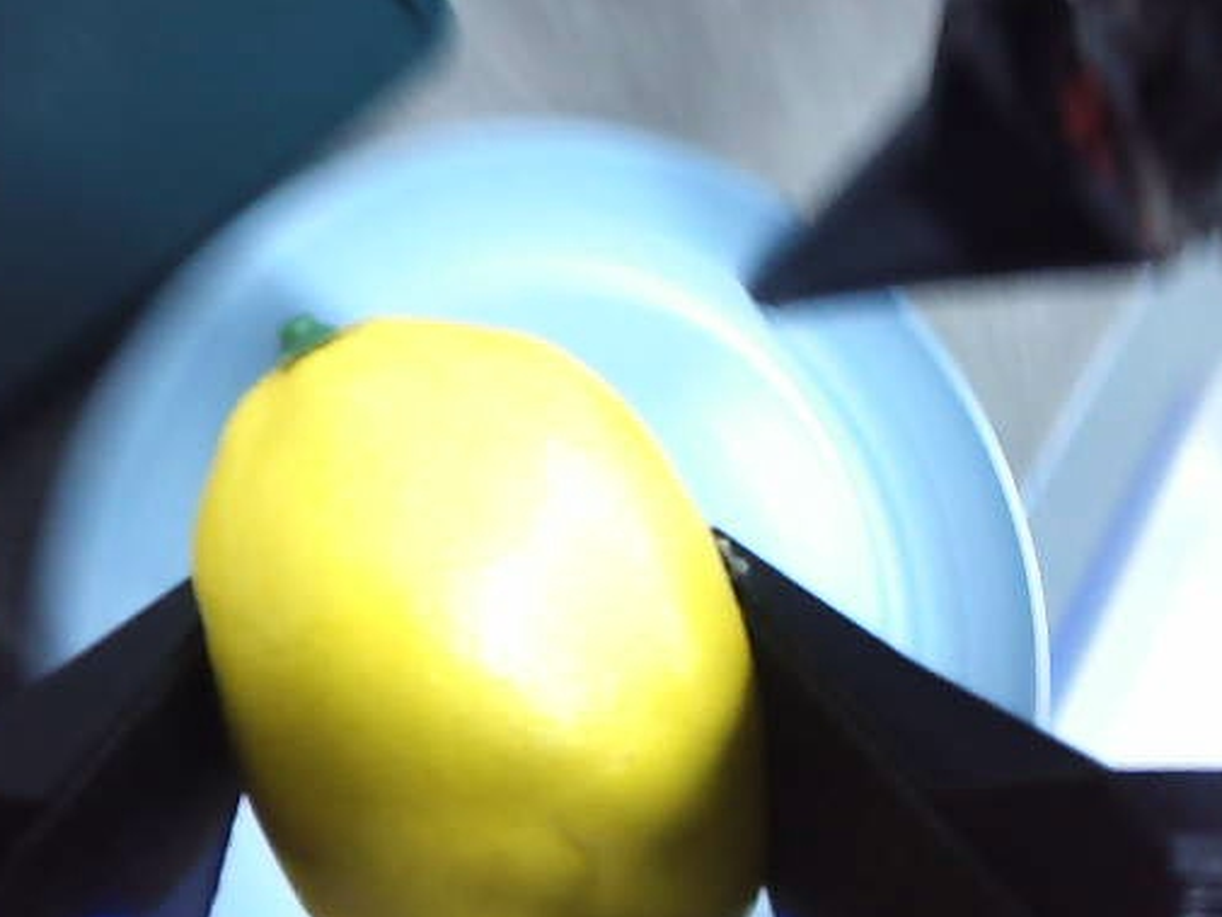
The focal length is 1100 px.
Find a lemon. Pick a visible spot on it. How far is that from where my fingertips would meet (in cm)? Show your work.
Where the fingertips would meet: at (487, 566), depth ≈ 13.3 cm
Lemon: at (477, 639), depth ≈ 8.5 cm
Forward = object depth - fingertip depth = 8.5 - 13.3 = -4.8 cm
Right of the fingertips ≈ -0.1 cm
Down from the fingertips ≈ -0.4 cm
Distance = √(forward² + right² + down²) = √((-4.8)² + (-0.1)² + (-0.4)²) = 4.8 cm
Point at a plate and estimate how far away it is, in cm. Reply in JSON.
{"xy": [821, 427], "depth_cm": 27.9}
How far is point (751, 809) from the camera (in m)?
0.099
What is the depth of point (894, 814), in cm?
8.3
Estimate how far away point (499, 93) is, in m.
0.393
